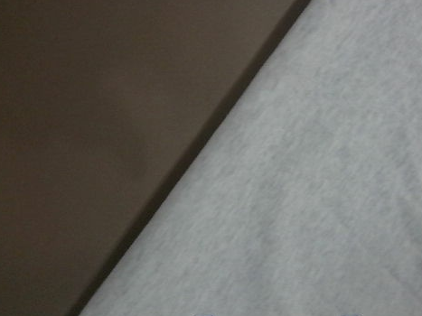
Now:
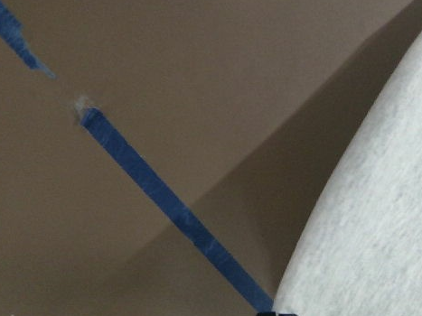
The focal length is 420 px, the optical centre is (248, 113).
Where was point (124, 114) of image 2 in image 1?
out of view
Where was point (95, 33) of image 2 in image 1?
out of view
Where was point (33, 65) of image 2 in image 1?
out of view
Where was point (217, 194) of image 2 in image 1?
out of view
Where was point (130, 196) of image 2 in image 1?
out of view
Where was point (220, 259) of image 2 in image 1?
out of view
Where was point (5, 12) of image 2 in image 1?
out of view
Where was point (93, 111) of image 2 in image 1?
out of view
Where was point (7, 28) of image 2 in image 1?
out of view
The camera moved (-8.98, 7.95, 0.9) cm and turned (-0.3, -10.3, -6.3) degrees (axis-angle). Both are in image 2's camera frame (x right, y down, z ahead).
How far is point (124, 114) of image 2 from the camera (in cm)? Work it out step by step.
In image 1: out of view, so can't triangulate
Depth ~ 20.0 cm
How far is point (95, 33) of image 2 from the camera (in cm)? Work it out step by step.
In image 1: out of view, so can't triangulate
Depth ~ 19.2 cm
